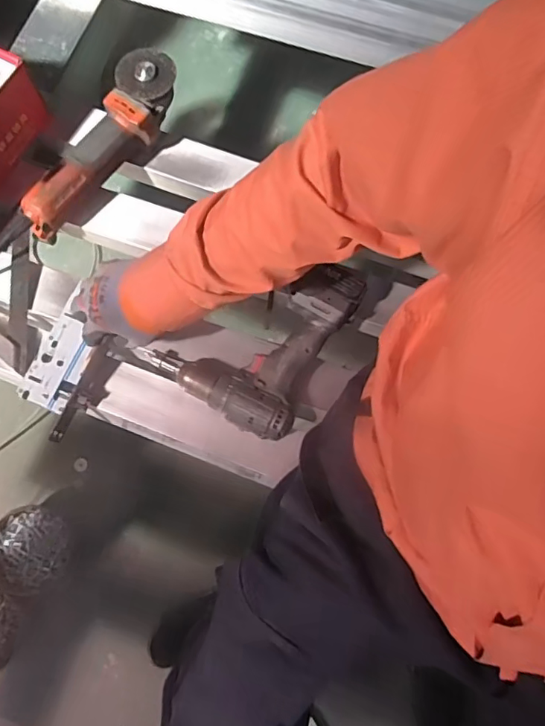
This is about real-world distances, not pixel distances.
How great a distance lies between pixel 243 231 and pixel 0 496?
3.277 ft

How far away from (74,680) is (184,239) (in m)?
0.987

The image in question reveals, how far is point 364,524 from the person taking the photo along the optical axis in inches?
19.73

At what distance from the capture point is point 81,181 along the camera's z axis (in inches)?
26.66

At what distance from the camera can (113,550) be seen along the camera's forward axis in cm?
113.7

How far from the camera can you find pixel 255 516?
1.223 meters

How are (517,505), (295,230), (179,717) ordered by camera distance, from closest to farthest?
(517,505) → (295,230) → (179,717)

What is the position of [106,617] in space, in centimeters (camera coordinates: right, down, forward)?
(-35.2, 54.0, 110.7)

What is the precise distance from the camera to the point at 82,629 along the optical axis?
3.562ft

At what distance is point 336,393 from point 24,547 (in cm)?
78.7

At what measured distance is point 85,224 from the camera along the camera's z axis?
727 millimetres

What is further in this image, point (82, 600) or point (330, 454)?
point (82, 600)

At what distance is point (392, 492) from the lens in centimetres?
47.4

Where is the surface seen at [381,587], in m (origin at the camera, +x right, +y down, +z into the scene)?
(0.098, 0.202, 0.472)

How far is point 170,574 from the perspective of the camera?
1153 mm

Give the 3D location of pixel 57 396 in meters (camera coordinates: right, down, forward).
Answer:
(-0.266, 0.042, 0.640)

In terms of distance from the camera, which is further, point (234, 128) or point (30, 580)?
point (234, 128)

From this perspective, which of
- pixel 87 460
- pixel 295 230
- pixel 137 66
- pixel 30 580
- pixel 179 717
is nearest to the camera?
pixel 295 230

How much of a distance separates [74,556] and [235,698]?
2.301ft

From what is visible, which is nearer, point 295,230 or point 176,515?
point 295,230

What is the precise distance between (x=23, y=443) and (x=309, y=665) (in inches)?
36.45

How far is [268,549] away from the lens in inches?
21.07

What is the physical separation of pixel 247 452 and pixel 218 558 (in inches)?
24.48
